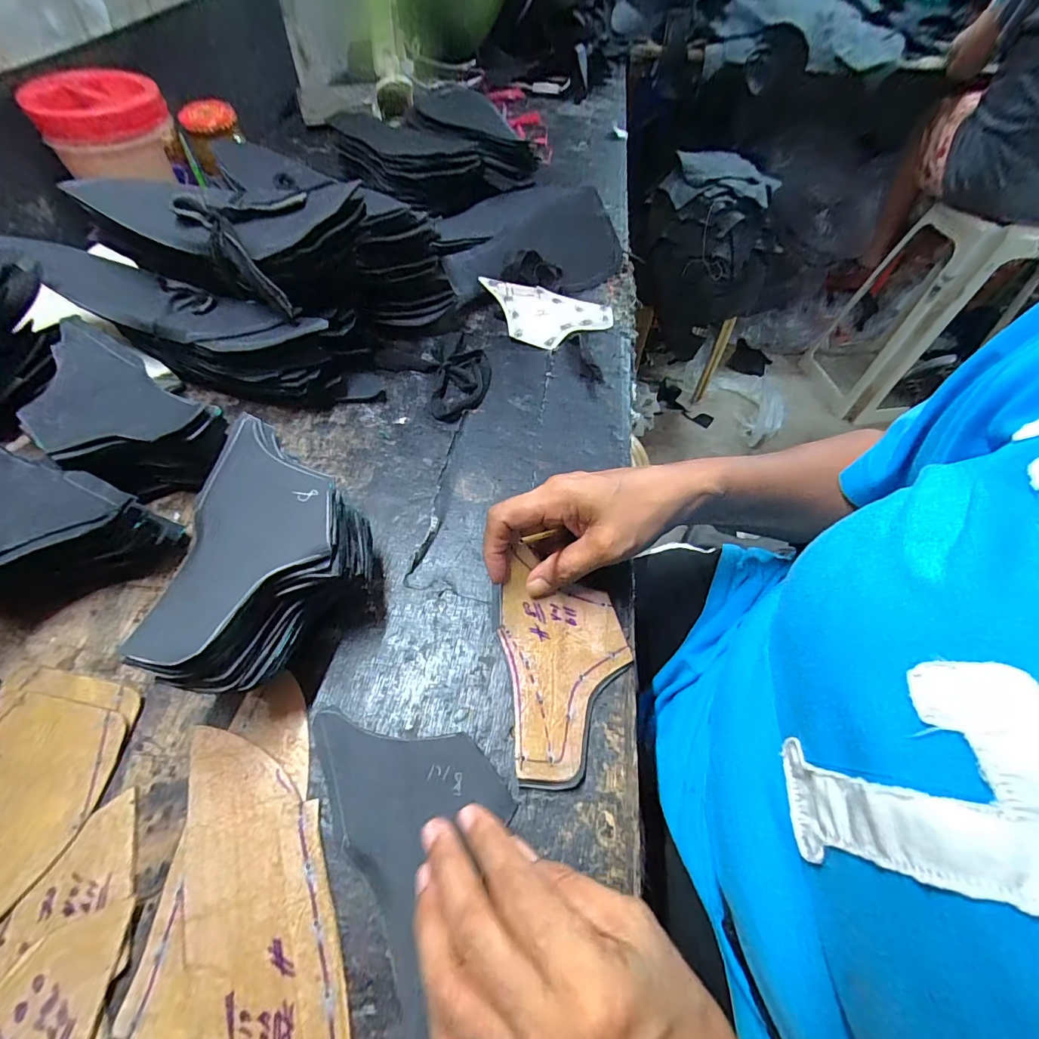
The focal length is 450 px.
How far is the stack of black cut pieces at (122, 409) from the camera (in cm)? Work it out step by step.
Edges: (52, 346), (221, 452)
Actual size ≈ 14.7 cm
Apparent size = √((221 - 52)² + (452 - 346)²) = 199 px
Depth = focal length · actual size / apparent size = 450 · 14.7 / 199 = 33.2 cm
